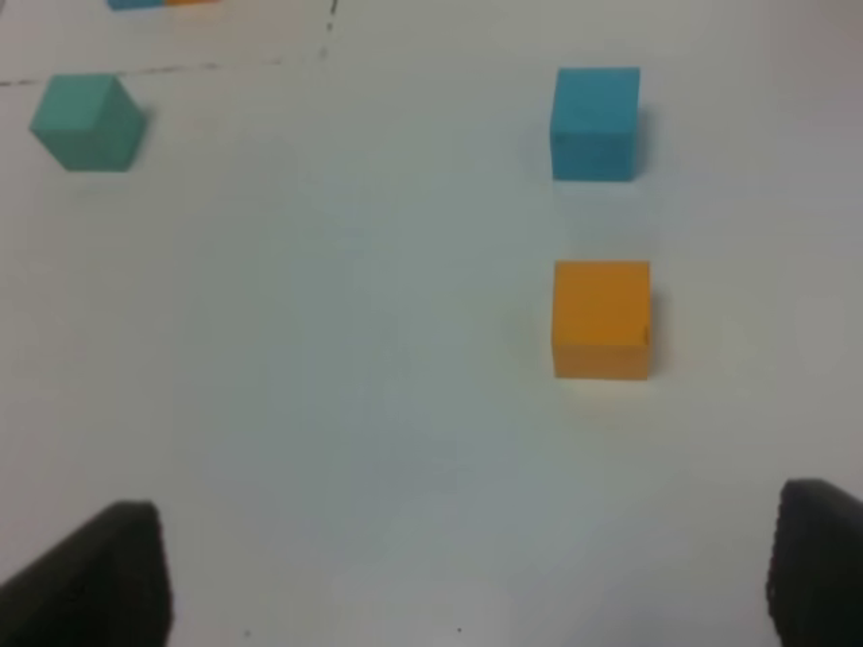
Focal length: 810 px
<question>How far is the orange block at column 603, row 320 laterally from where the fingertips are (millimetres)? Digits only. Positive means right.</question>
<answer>+66</answer>
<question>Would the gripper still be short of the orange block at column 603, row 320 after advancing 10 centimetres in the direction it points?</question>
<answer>Yes</answer>
